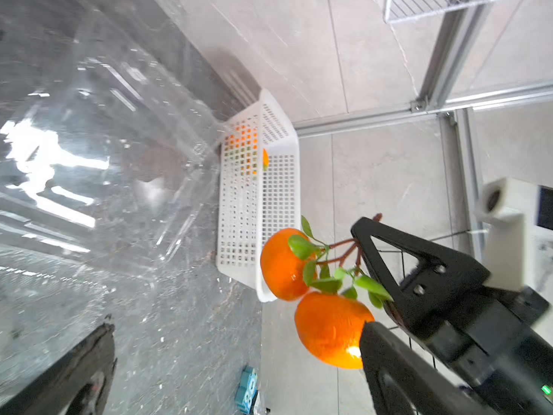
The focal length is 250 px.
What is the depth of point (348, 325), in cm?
17.9
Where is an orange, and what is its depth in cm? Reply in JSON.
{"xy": [330, 318], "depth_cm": 18.4}
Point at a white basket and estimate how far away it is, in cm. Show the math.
Pixel: (249, 221)
Edge pixels: (256, 290), (265, 89)
Apparent span = sqrt((265 - 256)**2 + (290 - 89)**2) = 201 px
Real span ~ 32.0 cm
Depth = focal length * real span / apparent span = 250 * 32.0 / 201 = 39.8 cm
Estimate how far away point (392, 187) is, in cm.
63.2
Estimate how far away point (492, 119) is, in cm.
55.6
